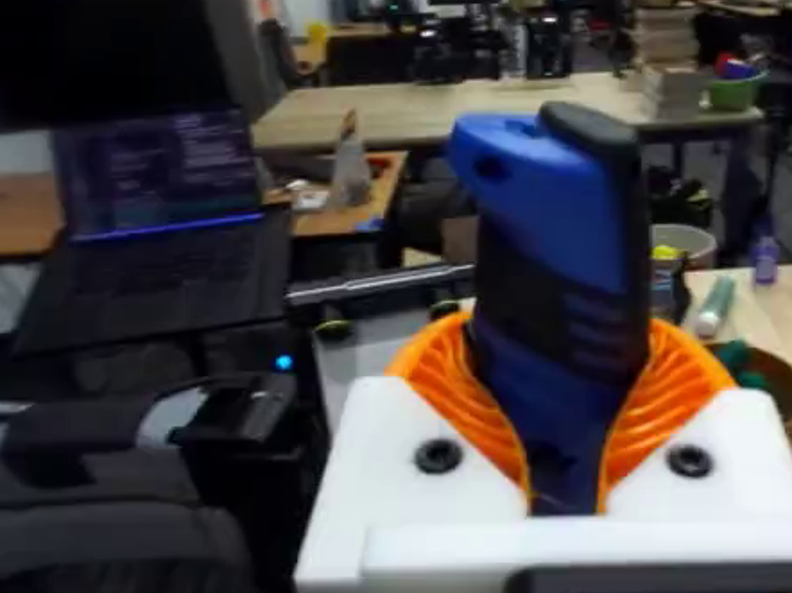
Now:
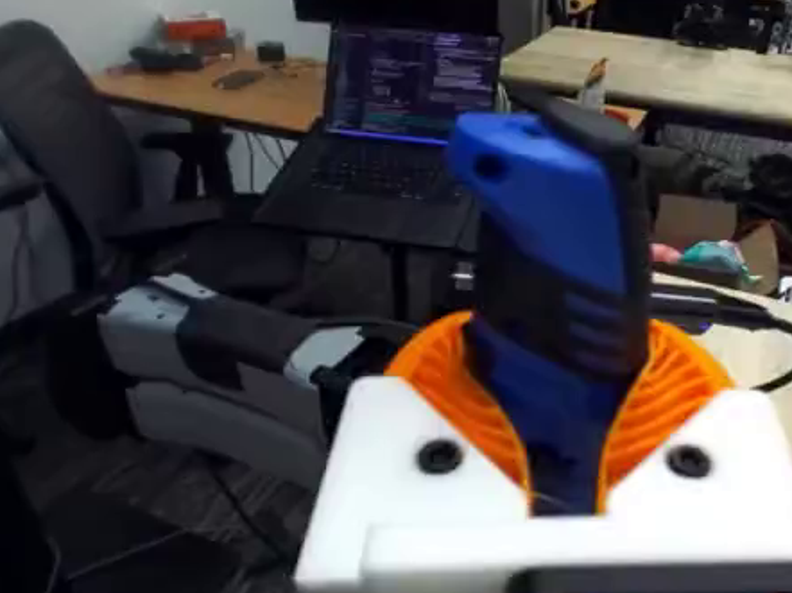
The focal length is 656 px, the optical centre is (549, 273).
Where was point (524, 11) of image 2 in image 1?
[253, 81]
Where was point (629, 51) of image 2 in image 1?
[373, 99]
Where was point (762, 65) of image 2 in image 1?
[499, 90]
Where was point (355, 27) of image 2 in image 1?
[80, 128]
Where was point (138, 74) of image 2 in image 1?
out of view
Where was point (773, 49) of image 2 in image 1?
[504, 74]
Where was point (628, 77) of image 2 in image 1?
[380, 124]
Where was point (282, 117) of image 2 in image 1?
[9, 241]
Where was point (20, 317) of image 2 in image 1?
out of view
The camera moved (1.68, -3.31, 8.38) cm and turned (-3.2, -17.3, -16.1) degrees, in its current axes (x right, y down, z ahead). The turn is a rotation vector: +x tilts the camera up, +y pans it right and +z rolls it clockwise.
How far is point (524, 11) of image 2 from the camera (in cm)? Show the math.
In image 1: (253, 81)
Lens distortion: small
Corrected for the turn = (253, 81) rotated by (3.2, 17.3, 16.1) degrees = (527, 12)
Parallax in x = 527 − 524 = 3 px, too small to triangulate
Depth ≈ 296.3 cm
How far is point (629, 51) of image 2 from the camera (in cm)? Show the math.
In image 1: (373, 99)
Lens distortion: small
Corrected for the turn = (373, 99) rotated by (3.2, 17.3, 16.1) degrees = (631, 49)
Parallax in x = 631 − 629 = 2 px, too small to triangulate
Depth ≈ 260.2 cm
